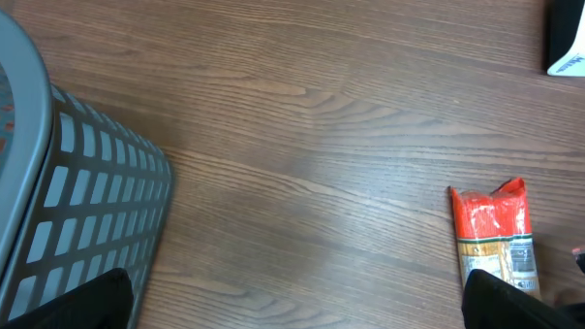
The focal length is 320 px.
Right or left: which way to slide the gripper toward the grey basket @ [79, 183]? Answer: Hmm, left.
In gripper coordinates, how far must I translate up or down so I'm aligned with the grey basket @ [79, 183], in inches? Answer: It's 1.2 in down.
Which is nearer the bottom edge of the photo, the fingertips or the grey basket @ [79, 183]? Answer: The fingertips are closer to the bottom edge than the grey basket @ [79, 183].
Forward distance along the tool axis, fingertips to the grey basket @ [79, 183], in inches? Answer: 5.0 in forward.
